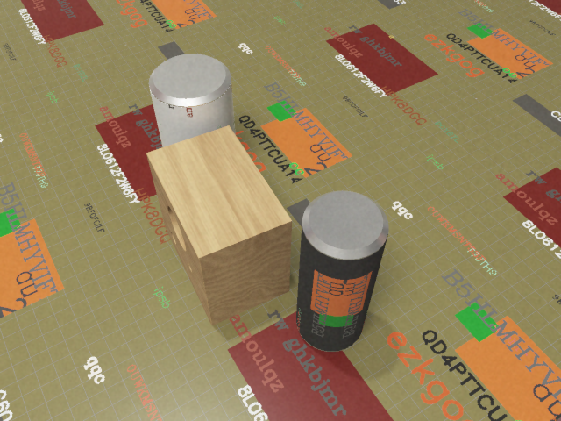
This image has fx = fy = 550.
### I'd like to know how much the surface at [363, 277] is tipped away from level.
Approximately 90°

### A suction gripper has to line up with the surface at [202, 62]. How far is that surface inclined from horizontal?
Approximately 0°

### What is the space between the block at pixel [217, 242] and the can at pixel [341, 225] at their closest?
Approximately 1.6cm

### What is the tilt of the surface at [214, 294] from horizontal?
Approximately 90°

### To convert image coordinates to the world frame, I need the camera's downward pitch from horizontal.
Approximately 51°

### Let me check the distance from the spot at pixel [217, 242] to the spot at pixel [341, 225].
Approximately 8.9cm

